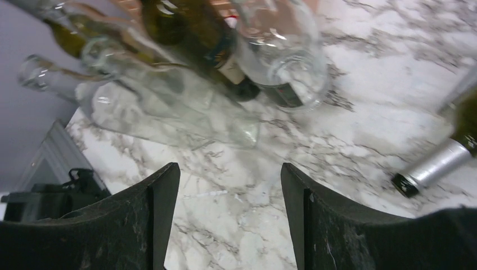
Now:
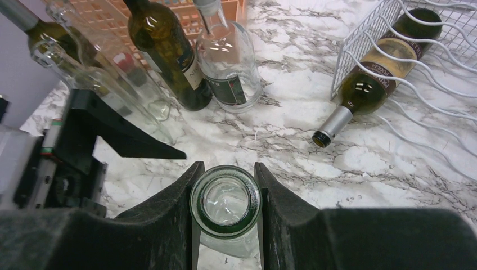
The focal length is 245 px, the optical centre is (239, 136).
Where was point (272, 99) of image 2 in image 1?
[343, 99]
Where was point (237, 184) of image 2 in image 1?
moved
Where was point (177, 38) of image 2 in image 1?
[204, 29]
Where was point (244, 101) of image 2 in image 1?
[301, 104]
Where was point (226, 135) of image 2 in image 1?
[274, 141]
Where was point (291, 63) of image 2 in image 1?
[383, 42]
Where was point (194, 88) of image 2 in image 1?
[235, 83]
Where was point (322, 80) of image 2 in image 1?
[430, 76]
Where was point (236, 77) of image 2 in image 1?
[286, 84]
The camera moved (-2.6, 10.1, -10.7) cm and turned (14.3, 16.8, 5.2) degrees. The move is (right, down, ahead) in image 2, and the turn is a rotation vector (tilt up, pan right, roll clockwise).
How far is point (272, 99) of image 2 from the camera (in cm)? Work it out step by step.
In image 1: (343, 99)
Lens distortion: small
Corrected for the turn = (343, 99) rotated by (-14.3, -16.8, -5.2) degrees = (264, 156)
Shift in y = 156 - 99 = 57 px
Pixels from centre = 156 - 136 = 20 px
Depth = (focal length * move down - pixels from centre * move ahead) / shift = (245 * 10.1 - 20 * (-10.7)) / 57 = (2474.5 - (-214)) / 57 = 2688.5 / 57 = 47.2 cm
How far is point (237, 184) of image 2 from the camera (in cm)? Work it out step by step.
In image 1: it moved, so can't triangulate
Depth ~ 10.6 cm
